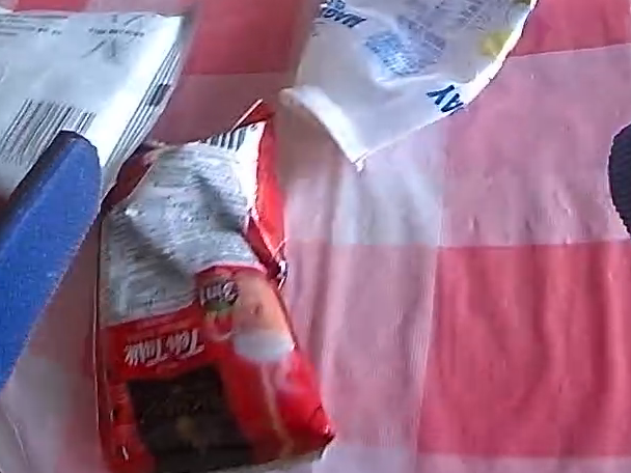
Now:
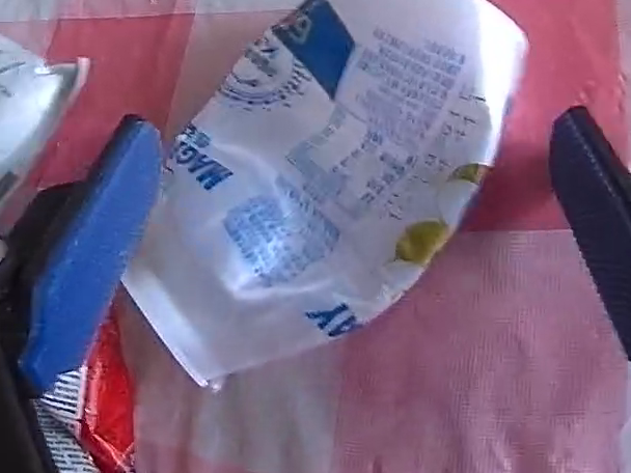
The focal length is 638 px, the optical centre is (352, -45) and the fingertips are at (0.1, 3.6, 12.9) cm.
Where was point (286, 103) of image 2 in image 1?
out of view
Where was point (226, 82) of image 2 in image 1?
out of view
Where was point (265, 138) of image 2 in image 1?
out of view
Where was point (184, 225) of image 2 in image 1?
[335, 49]
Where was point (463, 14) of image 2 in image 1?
out of view
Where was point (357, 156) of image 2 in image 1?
out of view
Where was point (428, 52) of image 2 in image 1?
out of view
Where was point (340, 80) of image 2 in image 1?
out of view
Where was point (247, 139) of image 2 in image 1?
[373, 0]
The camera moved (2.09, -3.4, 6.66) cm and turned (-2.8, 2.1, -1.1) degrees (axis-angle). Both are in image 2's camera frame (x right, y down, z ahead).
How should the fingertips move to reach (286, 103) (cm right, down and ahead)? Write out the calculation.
In image 1: out of view, so can't triangulate
Estimated depth: about 12.6 cm
Right of the camera = (x - centre x) * depth / focal length = (286 - 352) * 12.6 / 638 = -1.3 cm
Down from the camera = (y - centre y) * depth / focal length = (103 - (-45)) * 12.6 / 638 = 2.9 cm
From the fingertips = (right, down, depth) - fingertips = (-1.3, 2.9, 12.6) - (0.1, 3.6, 12.9) = (-1.4, -0.7, -0.3) cm
Between the fingers? yes
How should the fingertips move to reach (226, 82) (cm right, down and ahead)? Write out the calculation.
In image 1: out of view, so can't triangulate
Estimated depth: about 13.6 cm
Right of the camera = (x - centre x) * depth / focal length = (226 - 352) * 13.6 / 638 = -2.7 cm
Down from the camera = (y - centre y) * depth / focal length = (82 - (-45)) * 13.6 / 638 = 2.7 cm
From the fingertips = (right, down, depth) - fingertips = (-2.7, 2.7, 13.6) - (0.1, 3.6, 12.9) = (-2.8, -0.9, 0.7) cm
Between the fingers? maybe
